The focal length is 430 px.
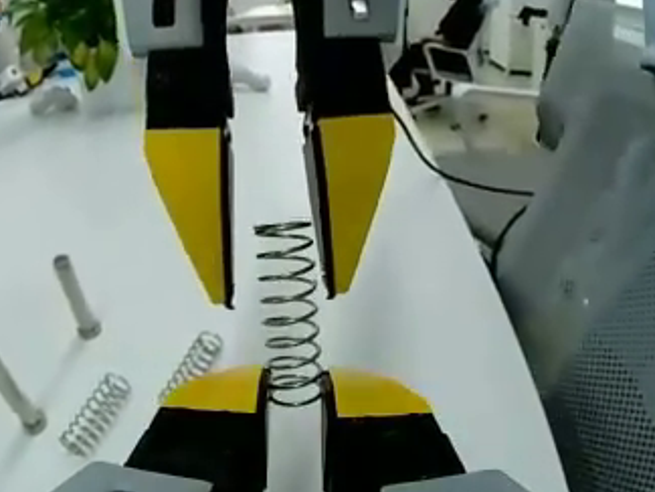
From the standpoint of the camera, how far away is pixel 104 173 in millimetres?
462

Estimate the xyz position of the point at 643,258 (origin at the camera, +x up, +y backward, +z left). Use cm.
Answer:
(-1.6, -19.7, -18.1)

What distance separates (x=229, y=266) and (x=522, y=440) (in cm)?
17.2

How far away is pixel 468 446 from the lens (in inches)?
7.29

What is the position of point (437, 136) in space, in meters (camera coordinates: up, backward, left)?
(0.721, -2.763, -0.755)

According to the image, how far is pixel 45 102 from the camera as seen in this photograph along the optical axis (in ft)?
2.41

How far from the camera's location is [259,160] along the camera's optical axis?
1.565ft

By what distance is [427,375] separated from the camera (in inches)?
8.86

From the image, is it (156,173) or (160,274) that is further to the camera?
(160,274)

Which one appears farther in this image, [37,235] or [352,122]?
[37,235]

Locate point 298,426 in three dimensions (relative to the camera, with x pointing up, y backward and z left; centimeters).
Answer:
(-9.1, -20.1, 1.3)

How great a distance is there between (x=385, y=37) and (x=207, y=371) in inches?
7.66

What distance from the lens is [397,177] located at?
431mm

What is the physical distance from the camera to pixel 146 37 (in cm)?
9.7

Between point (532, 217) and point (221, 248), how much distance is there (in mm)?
240

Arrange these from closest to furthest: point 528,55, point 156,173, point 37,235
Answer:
point 156,173
point 37,235
point 528,55

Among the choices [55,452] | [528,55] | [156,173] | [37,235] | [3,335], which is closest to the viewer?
[156,173]

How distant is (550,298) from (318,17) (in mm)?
237

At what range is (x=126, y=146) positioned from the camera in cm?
53.9

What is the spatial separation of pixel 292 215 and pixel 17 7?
677mm

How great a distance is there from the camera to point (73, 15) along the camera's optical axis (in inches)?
21.45
